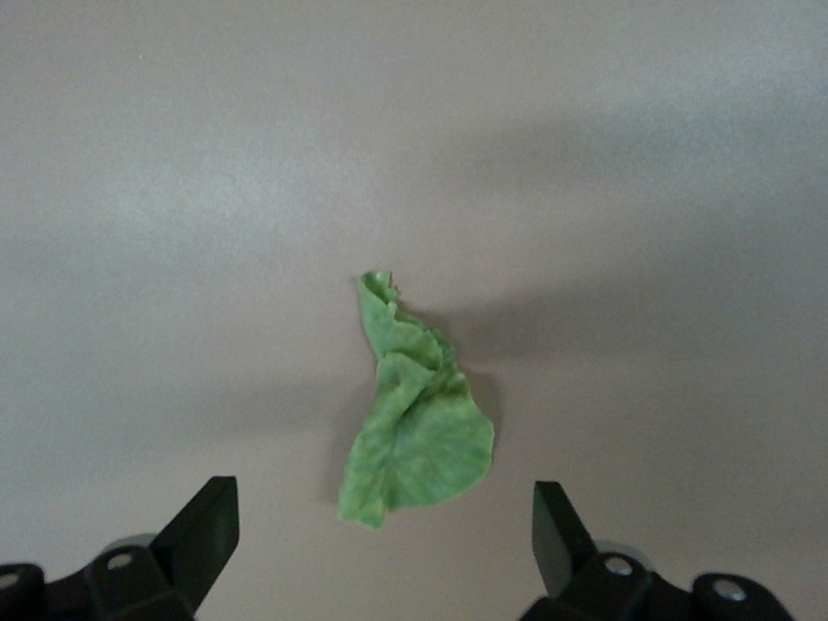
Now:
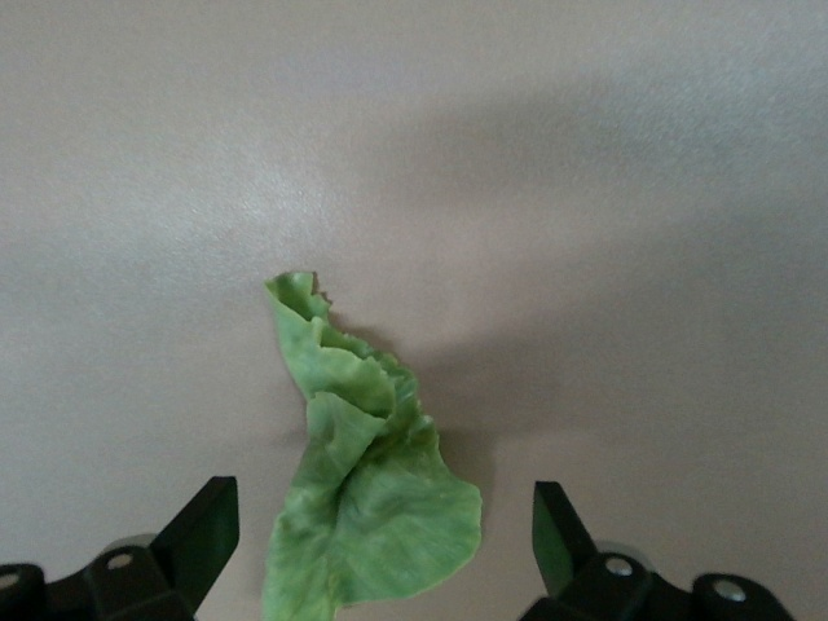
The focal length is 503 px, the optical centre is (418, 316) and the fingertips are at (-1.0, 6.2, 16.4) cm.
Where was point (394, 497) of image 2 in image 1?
[437, 426]
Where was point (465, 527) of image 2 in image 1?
[481, 453]
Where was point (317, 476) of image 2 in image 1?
[387, 408]
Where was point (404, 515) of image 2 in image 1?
[439, 443]
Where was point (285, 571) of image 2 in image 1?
[358, 474]
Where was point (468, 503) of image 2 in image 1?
[485, 436]
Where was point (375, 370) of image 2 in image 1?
[430, 339]
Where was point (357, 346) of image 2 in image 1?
[418, 323]
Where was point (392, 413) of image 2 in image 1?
[439, 368]
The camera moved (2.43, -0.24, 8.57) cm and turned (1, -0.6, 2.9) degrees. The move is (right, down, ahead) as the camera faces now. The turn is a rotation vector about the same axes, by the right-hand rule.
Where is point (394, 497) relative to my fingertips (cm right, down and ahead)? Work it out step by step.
In image 1: (437, 426)
Lens distortion: small
With the camera's turn undone = (437, 426) rotated by (-1, 0.6, -2.9) degrees = (448, 434)
Parallax in y = 434 − 497 = -63 px
Pixels from centre = 434 − 316 = 118 px
Depth = (focal length × move down − pixels from centre × move ahead) ÷ parallax = (503 × (-0.24) − 118 × 8.57) ÷ (-63) = (-120.72 − 1011.26) ÷ (-63) = -1131.98 ÷ (-63) = 18.0 cm
Right of the camera = (x − centre x) × depth ÷ focal length = (394 − 418) × 18.0 ÷ 503 = -0.9 cm
Down from the camera = (y − centre y) × depth ÷ focal length = (497 − 316) × 18.0 ÷ 503 = 6.5 cm
Offset = (right, down, depth) − fingertips = (-0.9, 6.5, 18.0) − (-1.0, 6.2, 16.4) = (0.1, 0.3, 1.6) cm
Between the fingers? maybe
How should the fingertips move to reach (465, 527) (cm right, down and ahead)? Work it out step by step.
In image 1: (481, 453)
Lens distortion: small
With the camera's turn undone = (481, 453) rotated by (-1, 0.6, -2.9) degrees = (494, 459)
Parallax in y = 459 − 527 = -68 px
Pixels from centre = 459 − 316 = 143 px
Depth = (focal length × move down − pixels from centre × move ahead) ÷ parallax = (503 × (-0.24) − 143 × 8.57) ÷ (-68) = (-120.72 − 1225.51) ÷ (-68) = -1346.23 ÷ (-68) = 19.8 cm
Right of the camera = (x − centre x) × depth ÷ focal length = (465 − 418) × 19.8 ÷ 503 = 1.9 cm
Down from the camera = (y − centre y) × depth ÷ focal length = (527 − 316) × 19.8 ÷ 503 = 8.3 cm
Offset = (right, down, depth) − fingertips = (1.9, 8.3, 19.8) − (-1.0, 6.2, 16.4) = (2.9, 2.1, 3.4) cm
Between the fingers? no
